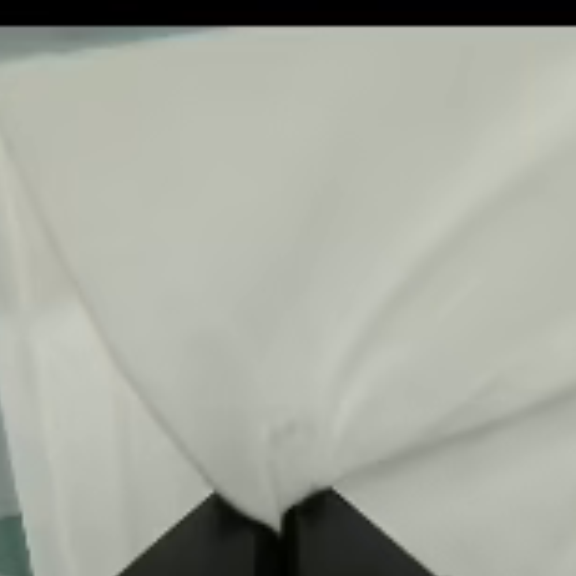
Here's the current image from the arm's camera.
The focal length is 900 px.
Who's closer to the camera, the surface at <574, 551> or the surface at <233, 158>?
That would be the surface at <233, 158>.
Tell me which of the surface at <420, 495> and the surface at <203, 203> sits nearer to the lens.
The surface at <203, 203> is nearer.
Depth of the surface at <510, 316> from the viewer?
About 11.8 in.
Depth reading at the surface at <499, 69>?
Somewhere near 10.7 in.
